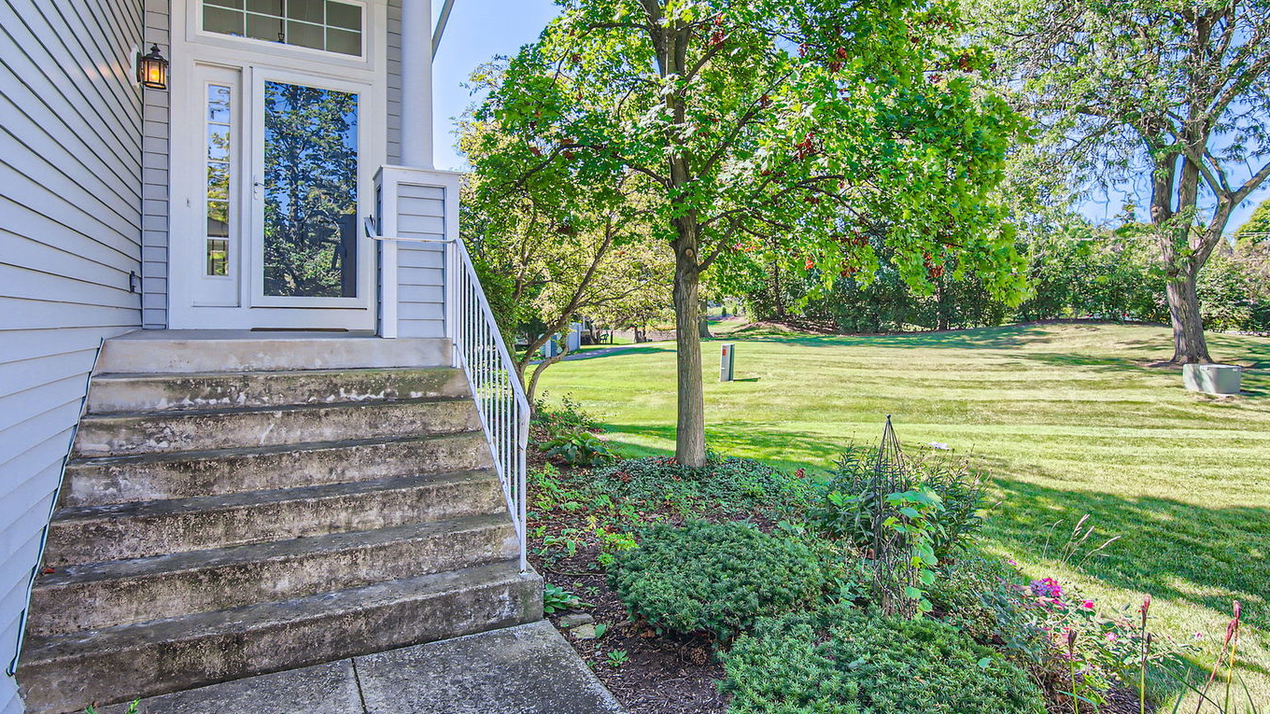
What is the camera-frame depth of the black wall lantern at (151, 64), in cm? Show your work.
Edges: (153, 44), (153, 89)
Real size parallel to the image plane: about 30.5 cm
Apparent size = 89 - 44 = 45 px
Focal length: about 690 px
Distance from the camera = focal length * real size / apparent size = 690 * 30.5 / 45 = 467.7 cm
